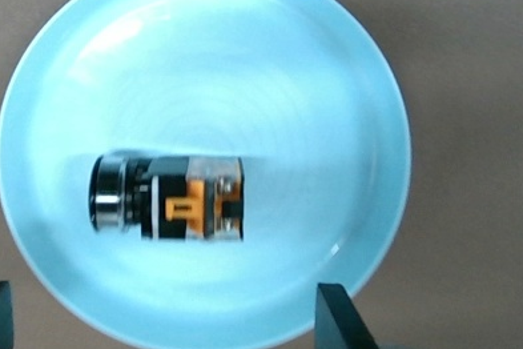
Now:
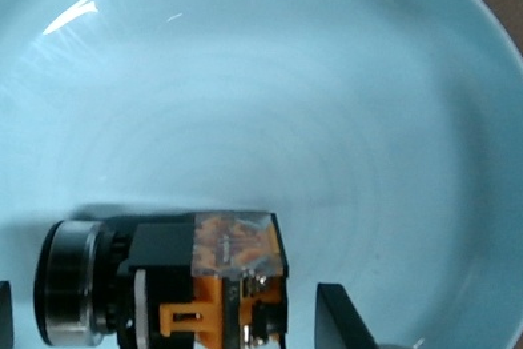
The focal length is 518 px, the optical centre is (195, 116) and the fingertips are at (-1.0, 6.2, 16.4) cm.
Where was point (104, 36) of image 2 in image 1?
[137, 41]
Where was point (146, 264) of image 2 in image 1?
[159, 173]
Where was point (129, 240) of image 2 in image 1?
[147, 165]
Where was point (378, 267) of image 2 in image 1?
[309, 198]
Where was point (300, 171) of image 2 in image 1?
[257, 132]
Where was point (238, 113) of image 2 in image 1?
[219, 93]
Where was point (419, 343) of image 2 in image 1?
[335, 246]
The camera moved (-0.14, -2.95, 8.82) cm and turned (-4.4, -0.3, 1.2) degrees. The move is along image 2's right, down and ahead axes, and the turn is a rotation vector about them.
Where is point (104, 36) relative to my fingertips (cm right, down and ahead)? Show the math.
Match in image 1: (137, 41)
Lens distortion: small
With the camera's turn undone = (137, 41) rotated by (4.4, 0.3, -1.2) degrees = (137, 1)
Parallax in y = 1 − 36 = -35 px
Pixels from centre = 1 − 116 = -115 px
Depth = (focal length × move down − pixels from centre × move ahead) ÷ parallax = (518 × (-2.95) − (-115) × 8.82) ÷ (-35) = (-1528.1 − (-1014.3)) ÷ (-35) = -513.8 ÷ (-35) = 14.7 cm
Right of the camera = (x − centre x) × depth ÷ focal length = (104 − 195) × 14.7 ÷ 518 = -2.6 cm
Down from the camera = (y − centre y) × depth ÷ focal length = (36 − 116) × 14.7 ÷ 518 = -2.3 cm
Offset = (right, down, depth) − fingertips = (-2.6, -2.3, 14.7) − (-1.0, 6.2, 16.4) = (-1.6, -8.5, -1.7) cm
Between the fingers? no
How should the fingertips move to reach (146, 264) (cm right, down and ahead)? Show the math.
Match in image 1: (159, 173)
Lens distortion: small
With the camera's turn undone = (159, 173) rotated by (4.4, 0.3, -1.2) degrees = (163, 134)
Parallax in y = 134 − 264 = -130 px
Pixels from centre = 134 − 116 = 18 px
Depth = (focal length × move down − pixels from centre × move ahead) ÷ parallax = (518 × (-2.95) − 18 × 8.82) ÷ (-130) = (-1528.1 − 158.76) ÷ (-130) = -1686.86 ÷ (-130) = 13.0 cm
Right of the camera = (x − centre x) × depth ÷ focal length = (146 − 195) × 13.0 ÷ 518 = -1.2 cm
Down from the camera = (y − centre y) × depth ÷ focal length = (264 − 116) × 13.0 ÷ 518 = 3.7 cm
Offset = (right, down, depth) − fingertips = (-1.2, 3.7, 13.0) − (-1.0, 6.2, 16.4) = (-0.2, -2.5, -3.4) cm
Between the fingers? no
